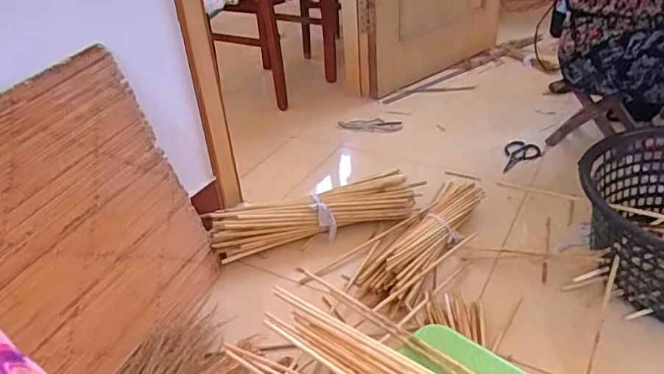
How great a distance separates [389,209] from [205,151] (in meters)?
0.490

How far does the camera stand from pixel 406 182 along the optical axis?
4.391 feet

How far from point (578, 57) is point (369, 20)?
31.23 inches

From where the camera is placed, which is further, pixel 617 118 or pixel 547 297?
pixel 617 118

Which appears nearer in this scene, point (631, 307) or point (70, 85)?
point (70, 85)

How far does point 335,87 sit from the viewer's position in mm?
2424

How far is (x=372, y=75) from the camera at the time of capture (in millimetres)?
2164

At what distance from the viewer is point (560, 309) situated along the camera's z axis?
1.026 metres

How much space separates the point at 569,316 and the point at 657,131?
510mm

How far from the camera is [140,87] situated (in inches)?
46.14

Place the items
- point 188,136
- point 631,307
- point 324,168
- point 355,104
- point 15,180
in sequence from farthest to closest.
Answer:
point 355,104 → point 324,168 → point 188,136 → point 631,307 → point 15,180

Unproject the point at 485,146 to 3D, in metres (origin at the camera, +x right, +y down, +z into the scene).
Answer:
(0.491, -0.128, 1.644)

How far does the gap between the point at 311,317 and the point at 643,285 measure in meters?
0.721

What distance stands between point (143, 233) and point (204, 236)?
6.96 inches

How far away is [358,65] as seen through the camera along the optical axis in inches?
87.21

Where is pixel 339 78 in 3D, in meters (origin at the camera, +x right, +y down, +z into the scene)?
(0.036, -0.507, 2.398)

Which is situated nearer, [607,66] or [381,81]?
[607,66]

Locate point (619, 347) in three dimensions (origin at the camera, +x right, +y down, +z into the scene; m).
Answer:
(0.522, 0.291, 0.934)

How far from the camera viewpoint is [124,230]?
38.57 inches

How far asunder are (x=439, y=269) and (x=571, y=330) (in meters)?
0.281

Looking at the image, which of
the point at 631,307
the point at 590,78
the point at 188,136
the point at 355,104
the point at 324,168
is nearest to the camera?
the point at 631,307

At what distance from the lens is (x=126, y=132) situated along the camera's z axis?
992 millimetres

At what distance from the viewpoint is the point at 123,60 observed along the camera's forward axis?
1.142 meters
